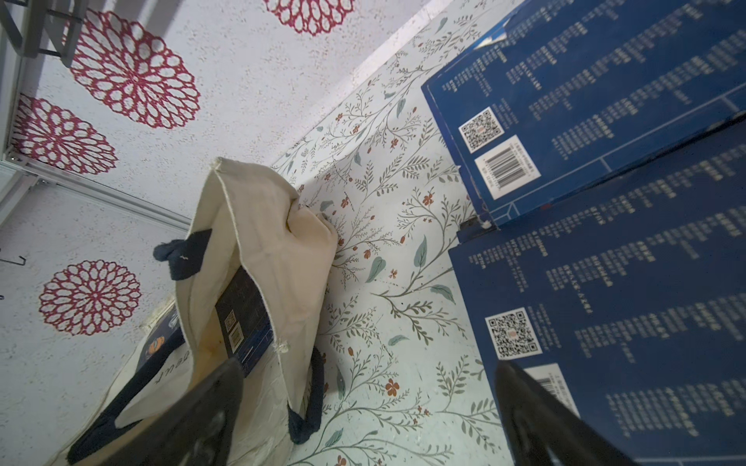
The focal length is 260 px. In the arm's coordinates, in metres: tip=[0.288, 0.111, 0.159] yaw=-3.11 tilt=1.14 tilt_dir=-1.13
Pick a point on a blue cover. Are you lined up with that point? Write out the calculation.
Blue cover: pixel (620, 269)
Going straight down, the gripper lands at: (502, 385)
Error right in the image ≈ 0.086 m
Error up in the image ≈ 0.049 m
Image right, in the arm's axes = (cos(yaw), sin(yaw)) = (cos(-3.11), sin(-3.11)) = (-1.000, -0.032)
Image up, in the arm's axes = (-sin(yaw), cos(yaw)) = (0.032, -1.000)
Move = error right × image right + error up × image up = 0.086 × (-1.000, -0.032) + 0.049 × (0.032, -1.000) = (-0.084, -0.052) m
Goal = tip + move = (0.288, 0.111) + (-0.084, -0.052) = (0.204, 0.059) m
Length of the move = √((-0.084)² + (-0.052)²) = 0.099 m
Lined up (within 0.02 m)? 0.099 ≥ 0.02, so no
